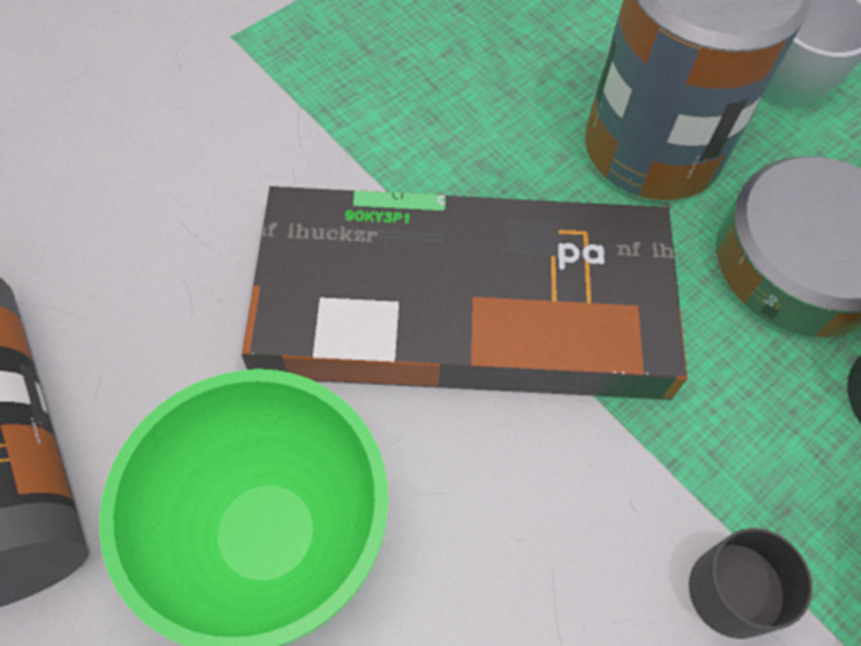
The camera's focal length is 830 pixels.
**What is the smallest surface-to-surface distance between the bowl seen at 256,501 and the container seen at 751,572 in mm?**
123

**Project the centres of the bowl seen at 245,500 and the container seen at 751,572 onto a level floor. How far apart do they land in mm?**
191

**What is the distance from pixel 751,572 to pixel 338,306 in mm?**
202

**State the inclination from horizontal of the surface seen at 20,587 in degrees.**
90

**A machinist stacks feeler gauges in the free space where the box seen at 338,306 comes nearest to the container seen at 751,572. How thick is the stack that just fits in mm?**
66

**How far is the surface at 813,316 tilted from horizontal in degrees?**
90

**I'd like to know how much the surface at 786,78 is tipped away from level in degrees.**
80

